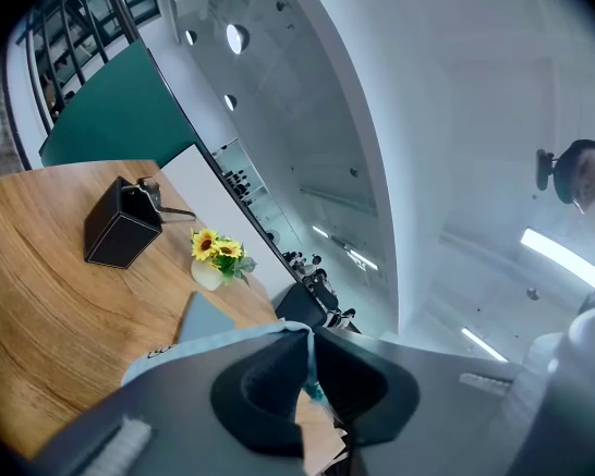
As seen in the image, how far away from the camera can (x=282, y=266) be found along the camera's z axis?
45.29 inches

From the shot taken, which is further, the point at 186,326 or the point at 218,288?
the point at 218,288

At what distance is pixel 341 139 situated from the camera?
2.864 meters

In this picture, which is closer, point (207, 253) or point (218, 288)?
point (207, 253)

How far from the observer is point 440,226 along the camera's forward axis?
7.300ft

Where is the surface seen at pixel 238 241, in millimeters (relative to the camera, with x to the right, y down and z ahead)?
(-348, 17, 942)

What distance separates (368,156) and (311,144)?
9.124 ft

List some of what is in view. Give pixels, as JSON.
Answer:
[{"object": "small dark tag", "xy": [158, 352]}]

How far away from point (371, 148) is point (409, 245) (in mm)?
1525

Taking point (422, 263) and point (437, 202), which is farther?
point (422, 263)

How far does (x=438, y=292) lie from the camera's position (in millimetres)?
3043

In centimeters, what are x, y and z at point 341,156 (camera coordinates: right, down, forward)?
(88.2, -170.1, 313.4)

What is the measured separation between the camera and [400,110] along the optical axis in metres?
1.174

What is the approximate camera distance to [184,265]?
445 millimetres

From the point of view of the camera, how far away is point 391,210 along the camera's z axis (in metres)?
1.603

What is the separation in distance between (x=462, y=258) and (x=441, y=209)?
107.3 centimetres

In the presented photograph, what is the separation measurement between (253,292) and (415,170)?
205.2 cm

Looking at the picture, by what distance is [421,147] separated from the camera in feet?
4.757
